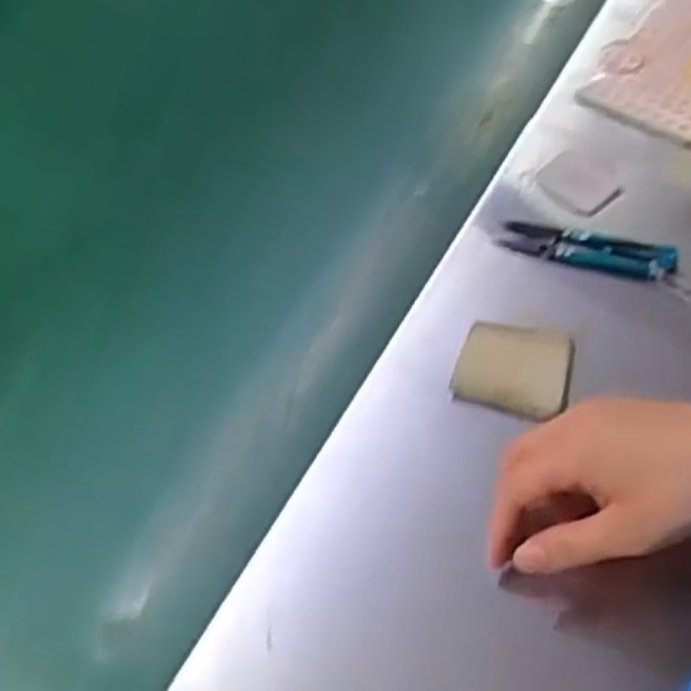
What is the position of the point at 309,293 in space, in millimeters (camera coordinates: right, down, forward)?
(-39, -58, 1069)

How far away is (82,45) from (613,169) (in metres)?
0.564

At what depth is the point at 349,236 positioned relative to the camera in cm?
105.5

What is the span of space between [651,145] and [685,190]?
0.037 m

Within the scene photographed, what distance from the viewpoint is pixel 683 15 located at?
64.2cm

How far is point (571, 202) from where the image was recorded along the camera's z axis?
0.593 metres

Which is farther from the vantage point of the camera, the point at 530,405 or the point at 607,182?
the point at 607,182

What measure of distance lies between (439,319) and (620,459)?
18.3 cm

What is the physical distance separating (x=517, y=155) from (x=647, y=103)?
93 millimetres

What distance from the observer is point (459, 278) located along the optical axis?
1.886ft

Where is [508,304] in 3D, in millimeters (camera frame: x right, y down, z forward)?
(98, -25, 565)

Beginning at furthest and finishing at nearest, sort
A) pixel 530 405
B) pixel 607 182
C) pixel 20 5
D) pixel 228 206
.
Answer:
pixel 228 206
pixel 20 5
pixel 607 182
pixel 530 405

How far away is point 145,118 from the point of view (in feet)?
3.267

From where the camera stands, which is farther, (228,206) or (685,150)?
(228,206)

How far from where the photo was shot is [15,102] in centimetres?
89.0

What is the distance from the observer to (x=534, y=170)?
602 millimetres

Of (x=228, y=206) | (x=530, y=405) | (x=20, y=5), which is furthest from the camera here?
(x=228, y=206)

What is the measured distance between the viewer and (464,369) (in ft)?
1.721

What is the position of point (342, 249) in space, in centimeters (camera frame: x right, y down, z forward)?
(-0.2, -10.6, 105.7)

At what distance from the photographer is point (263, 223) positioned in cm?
103.0

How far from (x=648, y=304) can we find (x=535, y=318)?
0.066 meters

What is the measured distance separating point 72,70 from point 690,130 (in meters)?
0.598
